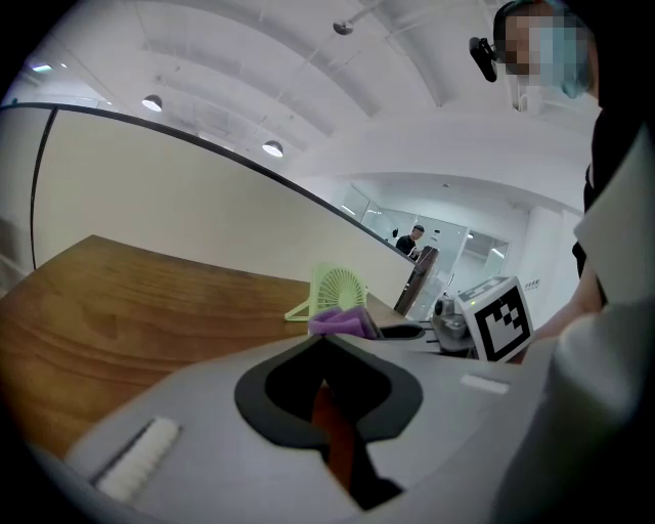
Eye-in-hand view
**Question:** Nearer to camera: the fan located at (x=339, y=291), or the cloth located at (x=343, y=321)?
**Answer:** the cloth

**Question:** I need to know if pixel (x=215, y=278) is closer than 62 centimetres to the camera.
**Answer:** yes

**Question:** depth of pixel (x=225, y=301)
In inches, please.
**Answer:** 9.9 inches

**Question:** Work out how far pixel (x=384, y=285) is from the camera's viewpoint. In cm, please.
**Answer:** 88.1 centimetres

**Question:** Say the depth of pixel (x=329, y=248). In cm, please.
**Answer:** 54.0 centimetres

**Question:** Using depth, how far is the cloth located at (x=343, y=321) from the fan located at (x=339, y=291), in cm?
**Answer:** 7.9 centimetres

